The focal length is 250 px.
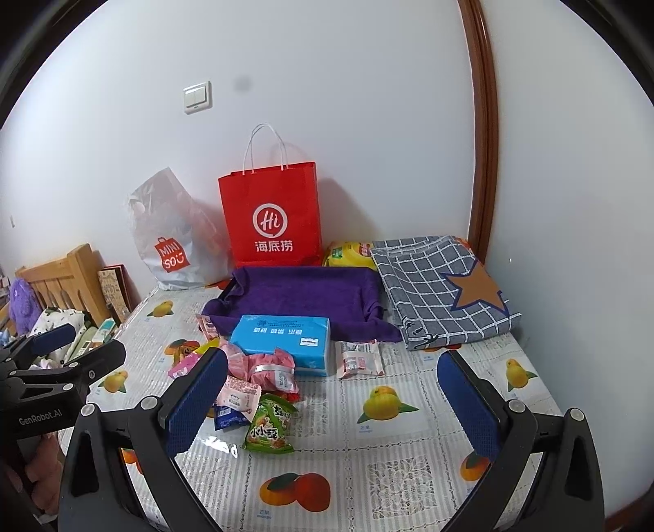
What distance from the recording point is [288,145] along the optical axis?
0.585 m

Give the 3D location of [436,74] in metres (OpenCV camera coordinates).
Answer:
(0.284, -0.558, 0.475)

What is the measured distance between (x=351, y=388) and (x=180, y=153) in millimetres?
741

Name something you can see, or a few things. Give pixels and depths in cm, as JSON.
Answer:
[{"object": "plastic bag", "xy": [172, 229], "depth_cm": 50.0}, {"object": "glossy tabletop", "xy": [223, 446], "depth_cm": 25.7}]

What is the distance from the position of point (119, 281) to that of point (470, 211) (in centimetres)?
127.5

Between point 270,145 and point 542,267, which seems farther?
point 270,145

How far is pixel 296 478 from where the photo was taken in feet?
0.747

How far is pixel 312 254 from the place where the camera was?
60.1 cm

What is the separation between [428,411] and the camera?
11.73 inches

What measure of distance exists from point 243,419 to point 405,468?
0.216 metres

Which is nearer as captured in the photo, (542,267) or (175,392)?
(175,392)

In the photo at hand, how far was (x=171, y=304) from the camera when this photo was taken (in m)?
0.543

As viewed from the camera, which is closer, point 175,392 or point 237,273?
point 175,392

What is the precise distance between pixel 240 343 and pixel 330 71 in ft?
2.152

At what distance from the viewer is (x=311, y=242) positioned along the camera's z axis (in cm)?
58.6

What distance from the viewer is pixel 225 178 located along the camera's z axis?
504 mm

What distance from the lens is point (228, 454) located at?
0.814ft

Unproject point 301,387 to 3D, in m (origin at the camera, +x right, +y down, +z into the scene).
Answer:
(-0.046, 0.164, 0.353)
